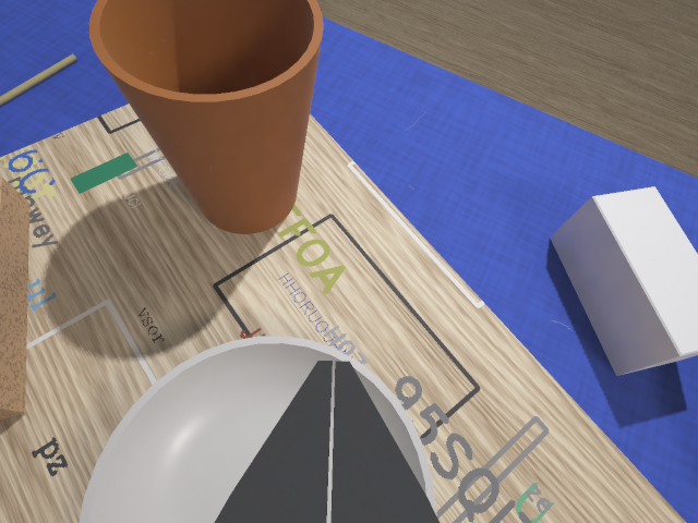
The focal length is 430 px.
**Question:** Check whether the cup located at (226, 131) lies at a greater depth than the block located at (634, 278). Reply YES or NO.
**Answer:** NO

**Question:** Check whether the surface at (498, 415) lies at a greater depth than the surface at (507, 85). Reply YES or NO.
**Answer:** NO

**Question:** Check whether the surface at (340, 123) lies at a greater depth than the bowl located at (220, 432). Reply YES or NO.
**Answer:** YES

